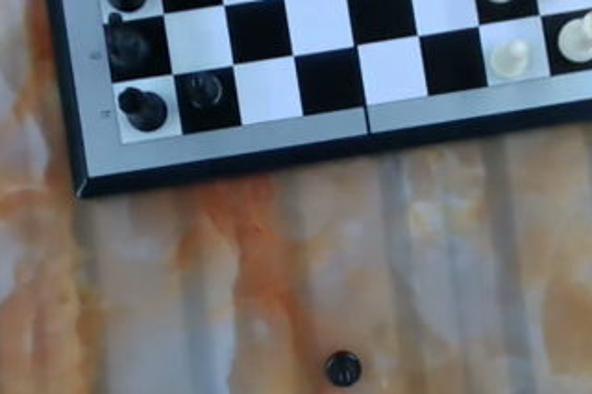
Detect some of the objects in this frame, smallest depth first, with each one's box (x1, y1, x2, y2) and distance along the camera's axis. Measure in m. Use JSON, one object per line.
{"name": "black chess piece", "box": [118, 87, 168, 133], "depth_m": 0.288}
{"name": "black chess piece", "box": [187, 72, 224, 111], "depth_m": 0.291}
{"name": "white chess piece", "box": [490, 39, 529, 80], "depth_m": 0.292}
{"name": "black chess piece", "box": [105, 13, 150, 78], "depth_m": 0.293}

